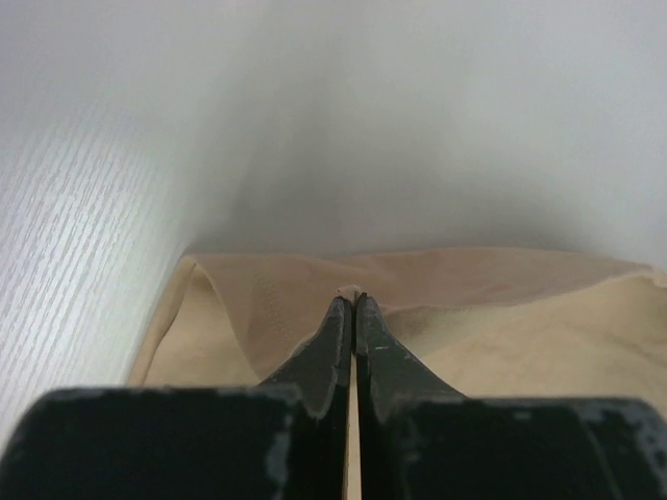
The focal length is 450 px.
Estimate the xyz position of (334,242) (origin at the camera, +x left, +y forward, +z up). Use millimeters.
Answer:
(-1, 235, 4)

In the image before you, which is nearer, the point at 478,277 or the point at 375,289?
the point at 375,289

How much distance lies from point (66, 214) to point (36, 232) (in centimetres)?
1.3

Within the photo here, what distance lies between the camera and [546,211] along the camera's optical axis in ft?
0.92

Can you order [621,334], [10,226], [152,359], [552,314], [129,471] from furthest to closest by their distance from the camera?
1. [621,334]
2. [552,314]
3. [152,359]
4. [10,226]
5. [129,471]

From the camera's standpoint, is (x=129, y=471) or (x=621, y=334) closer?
(x=129, y=471)

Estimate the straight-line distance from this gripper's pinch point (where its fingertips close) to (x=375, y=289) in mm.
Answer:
72

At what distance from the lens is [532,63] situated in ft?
0.84

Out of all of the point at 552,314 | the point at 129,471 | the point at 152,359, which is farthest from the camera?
the point at 552,314

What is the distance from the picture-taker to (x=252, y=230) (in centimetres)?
22.0

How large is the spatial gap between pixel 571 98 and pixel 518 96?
42 millimetres

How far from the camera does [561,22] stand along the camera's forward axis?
0.26 metres

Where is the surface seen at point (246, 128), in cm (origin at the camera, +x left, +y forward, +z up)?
(4.0, 21.1, 5.6)

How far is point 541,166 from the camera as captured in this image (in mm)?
272

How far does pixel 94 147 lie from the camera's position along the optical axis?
193mm

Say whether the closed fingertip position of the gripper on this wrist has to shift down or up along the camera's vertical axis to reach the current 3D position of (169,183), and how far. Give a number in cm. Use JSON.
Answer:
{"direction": "up", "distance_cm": 4.8}

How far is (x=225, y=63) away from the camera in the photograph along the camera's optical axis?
20.4 cm

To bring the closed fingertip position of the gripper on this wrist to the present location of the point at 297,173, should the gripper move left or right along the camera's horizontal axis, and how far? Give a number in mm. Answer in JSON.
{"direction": "left", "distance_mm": 25}

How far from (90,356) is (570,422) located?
0.713 feet

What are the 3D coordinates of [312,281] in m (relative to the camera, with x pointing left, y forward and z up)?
(0.010, 0.211, -0.015)

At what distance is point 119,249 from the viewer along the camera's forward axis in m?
0.20

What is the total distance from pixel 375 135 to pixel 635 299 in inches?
8.92

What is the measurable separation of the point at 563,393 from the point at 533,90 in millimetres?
206

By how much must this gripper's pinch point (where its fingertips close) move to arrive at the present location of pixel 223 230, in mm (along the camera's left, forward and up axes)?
(59, 66, 28)

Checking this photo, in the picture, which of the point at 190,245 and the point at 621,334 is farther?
the point at 621,334

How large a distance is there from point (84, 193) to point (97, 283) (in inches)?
1.54

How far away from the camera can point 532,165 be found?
0.27 m
